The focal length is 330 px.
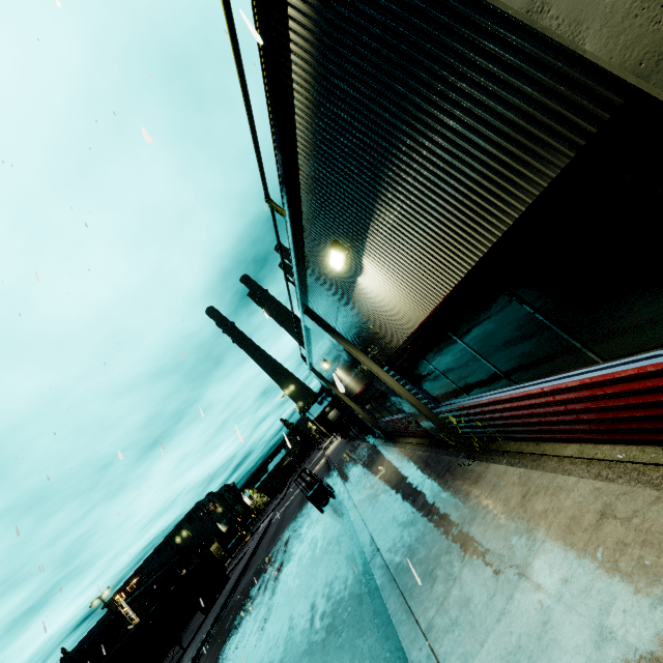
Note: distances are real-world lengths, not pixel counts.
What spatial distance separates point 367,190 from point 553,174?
1.82 meters

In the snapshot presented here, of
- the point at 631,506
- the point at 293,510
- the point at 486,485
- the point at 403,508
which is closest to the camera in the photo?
the point at 631,506

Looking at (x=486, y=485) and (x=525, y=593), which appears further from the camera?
(x=486, y=485)

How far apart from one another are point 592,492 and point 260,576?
21826 mm

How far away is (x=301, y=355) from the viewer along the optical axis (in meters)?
17.3

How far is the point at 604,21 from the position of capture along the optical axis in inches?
53.9

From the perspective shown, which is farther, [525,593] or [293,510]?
[293,510]

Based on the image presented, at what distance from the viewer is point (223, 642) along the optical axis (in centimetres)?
1512

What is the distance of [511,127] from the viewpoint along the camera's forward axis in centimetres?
212

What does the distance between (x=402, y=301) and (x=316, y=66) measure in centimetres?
298

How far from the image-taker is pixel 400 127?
2.69 metres

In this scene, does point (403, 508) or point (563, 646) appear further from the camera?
point (403, 508)

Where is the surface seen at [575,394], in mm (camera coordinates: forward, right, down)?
(3676, 2705, 695)

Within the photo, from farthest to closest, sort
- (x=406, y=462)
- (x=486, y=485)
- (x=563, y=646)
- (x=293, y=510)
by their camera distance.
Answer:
(x=293, y=510) > (x=406, y=462) > (x=486, y=485) > (x=563, y=646)

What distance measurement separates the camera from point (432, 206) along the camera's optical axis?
3.08m

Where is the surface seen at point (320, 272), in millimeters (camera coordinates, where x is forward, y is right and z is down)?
(6266, -206, -1106)

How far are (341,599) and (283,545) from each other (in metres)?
15.5

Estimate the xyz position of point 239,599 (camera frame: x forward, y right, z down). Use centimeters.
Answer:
(2011, -556, 1624)

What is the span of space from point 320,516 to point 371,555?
11286 mm

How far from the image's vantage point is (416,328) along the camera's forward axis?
17.1 ft

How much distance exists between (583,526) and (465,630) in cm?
171

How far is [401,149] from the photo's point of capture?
9.32 ft

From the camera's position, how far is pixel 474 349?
4711 millimetres
